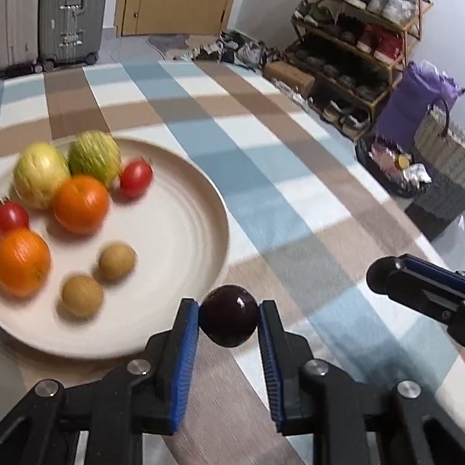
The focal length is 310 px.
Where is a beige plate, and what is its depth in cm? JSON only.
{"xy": [181, 235], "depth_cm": 23.6}
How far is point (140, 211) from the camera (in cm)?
24.2
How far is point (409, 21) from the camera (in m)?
0.97
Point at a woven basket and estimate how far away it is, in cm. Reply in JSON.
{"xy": [456, 155], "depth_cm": 77.7}
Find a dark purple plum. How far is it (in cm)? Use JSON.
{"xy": [229, 323], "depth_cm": 11.7}
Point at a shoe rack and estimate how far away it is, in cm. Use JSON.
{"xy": [361, 26], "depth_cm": 119.9}
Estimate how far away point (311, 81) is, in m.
1.43
